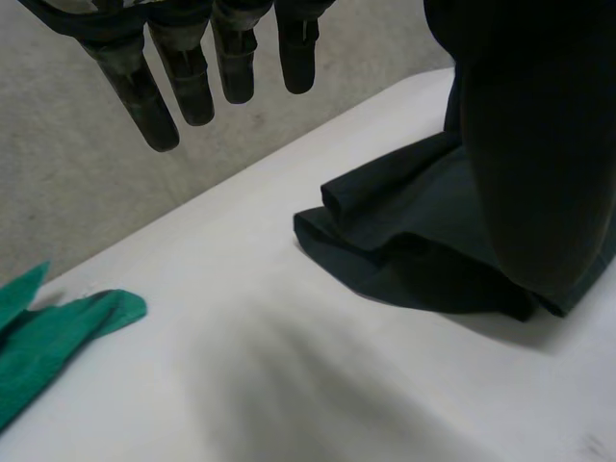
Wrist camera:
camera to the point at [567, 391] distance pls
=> 16.8 centimeters
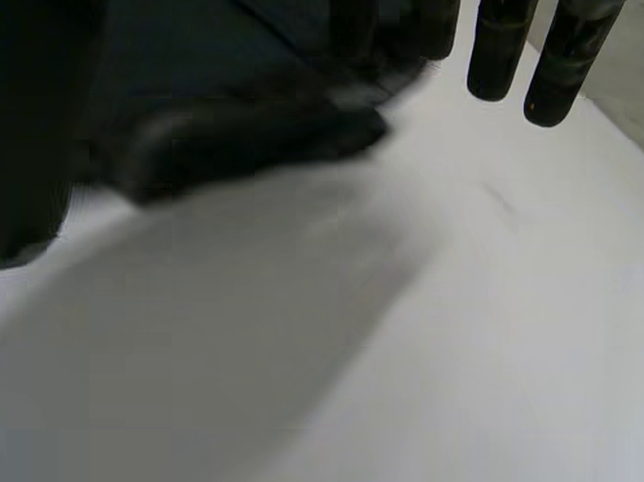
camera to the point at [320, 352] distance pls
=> 19.5 centimeters
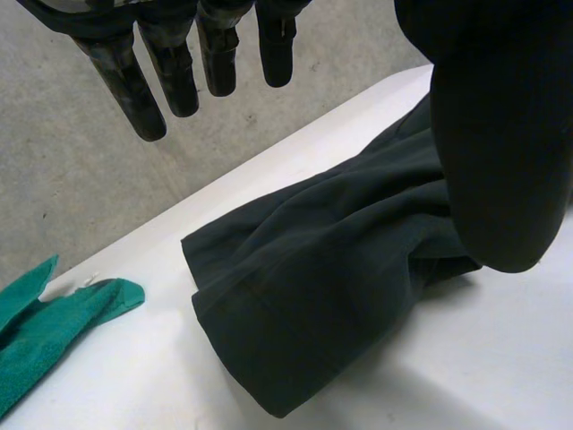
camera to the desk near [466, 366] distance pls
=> 16.3 centimeters
